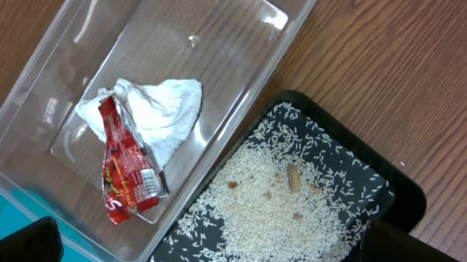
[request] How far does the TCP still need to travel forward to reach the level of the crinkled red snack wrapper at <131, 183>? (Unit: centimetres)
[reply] Roughly 21.3 cm ahead of the tips.
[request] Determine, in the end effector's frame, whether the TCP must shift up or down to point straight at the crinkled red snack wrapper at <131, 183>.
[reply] To aim directly at the crinkled red snack wrapper at <131, 183>, the end effector must shift, in its own frame, down.
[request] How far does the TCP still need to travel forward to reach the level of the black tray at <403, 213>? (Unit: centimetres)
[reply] Roughly 18.3 cm ahead of the tips.
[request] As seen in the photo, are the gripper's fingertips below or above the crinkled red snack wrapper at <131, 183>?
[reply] The gripper's fingertips appear below the crinkled red snack wrapper at <131, 183> in the photo.
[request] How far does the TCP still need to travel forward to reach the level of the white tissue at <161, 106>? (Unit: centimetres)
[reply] Roughly 25.0 cm ahead of the tips.
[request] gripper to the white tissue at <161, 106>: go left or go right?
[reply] The white tissue at <161, 106>? left.
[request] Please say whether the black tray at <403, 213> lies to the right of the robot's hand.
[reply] yes
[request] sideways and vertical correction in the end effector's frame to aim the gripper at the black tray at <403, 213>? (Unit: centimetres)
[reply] The alignment correction needed for the black tray at <403, 213> in the gripper's frame is 19.8 cm right and 15.1 cm down.
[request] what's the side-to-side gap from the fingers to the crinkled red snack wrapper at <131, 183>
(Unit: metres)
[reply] Roughly 0.087 m left for the crinkled red snack wrapper at <131, 183>.
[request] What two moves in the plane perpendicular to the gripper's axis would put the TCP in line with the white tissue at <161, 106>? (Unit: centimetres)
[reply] The sideways and vertical offset from the gripper's axis to the white tissue at <161, 106> is 5.5 cm left and 5.9 cm down.
